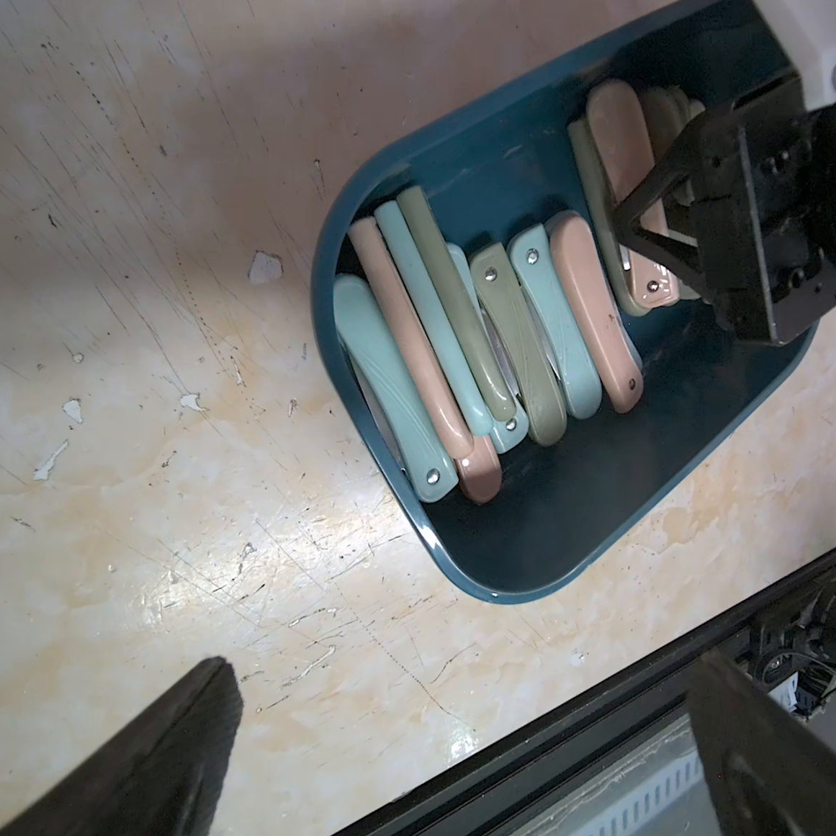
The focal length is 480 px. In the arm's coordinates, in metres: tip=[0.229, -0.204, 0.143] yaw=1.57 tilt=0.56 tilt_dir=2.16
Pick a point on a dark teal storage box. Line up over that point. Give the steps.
Dark teal storage box: pixel (492, 169)
Where the gripper would land: (316, 497)
Gap right in the picture ≈ 0.084 m
Gap up in the picture ≈ 0.133 m
Picture right, in the arm's axes = (cos(yaw), sin(yaw)) = (cos(1.57), sin(1.57)) = (0.001, 1.000)
Picture up, in the arm's axes = (-sin(yaw), cos(yaw)) = (-1.000, 0.001)
Move = gap right × picture right + gap up × picture up = 0.084 × (0.001, 1.000) + 0.133 × (-1.000, 0.001) = (-0.133, 0.084) m
Goal = tip + move = (0.229, -0.204) + (-0.133, 0.084) = (0.096, -0.120) m
Length of the move = √((-0.133)² + 0.084²) = 0.157 m
Lined up already (within 0.02 m)? 0.157 ≥ 0.02, so no
